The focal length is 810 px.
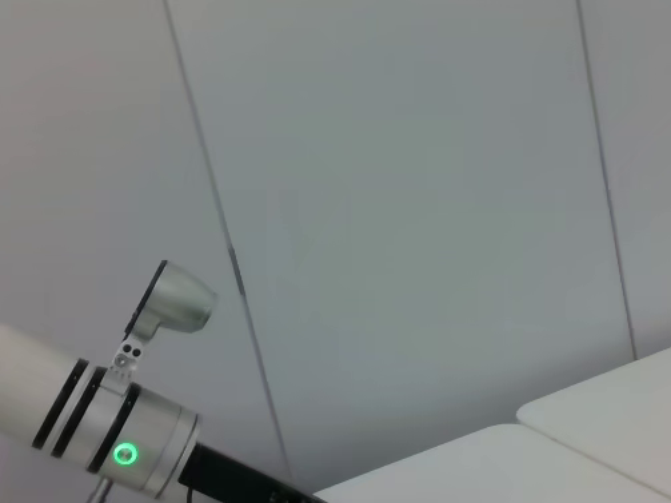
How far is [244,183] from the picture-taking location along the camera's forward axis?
75.6 centimetres

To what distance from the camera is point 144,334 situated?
486 millimetres

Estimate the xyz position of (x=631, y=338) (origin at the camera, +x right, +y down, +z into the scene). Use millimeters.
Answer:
(329, 97, 895)

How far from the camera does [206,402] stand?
0.779 metres

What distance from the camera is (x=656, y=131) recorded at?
86.4 cm

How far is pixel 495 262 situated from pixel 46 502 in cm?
48.6

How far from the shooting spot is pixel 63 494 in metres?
0.740

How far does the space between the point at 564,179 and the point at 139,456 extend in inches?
22.03

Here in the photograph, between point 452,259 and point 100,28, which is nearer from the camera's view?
point 100,28

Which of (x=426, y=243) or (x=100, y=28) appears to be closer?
(x=100, y=28)

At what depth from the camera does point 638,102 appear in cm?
85.2

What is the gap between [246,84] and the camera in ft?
2.435

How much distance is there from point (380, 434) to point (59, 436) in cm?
45.0

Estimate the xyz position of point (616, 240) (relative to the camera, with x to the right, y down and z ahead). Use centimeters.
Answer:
(30.5, -1.2, 87.1)

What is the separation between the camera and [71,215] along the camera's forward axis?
71.9 cm

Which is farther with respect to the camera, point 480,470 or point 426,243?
point 426,243

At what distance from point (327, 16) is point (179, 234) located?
24.3cm

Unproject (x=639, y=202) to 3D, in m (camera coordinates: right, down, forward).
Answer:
(0.329, -0.053, 0.871)

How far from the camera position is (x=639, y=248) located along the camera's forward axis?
880 mm

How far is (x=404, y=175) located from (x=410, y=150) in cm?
2.5

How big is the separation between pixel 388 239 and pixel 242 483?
0.370 metres
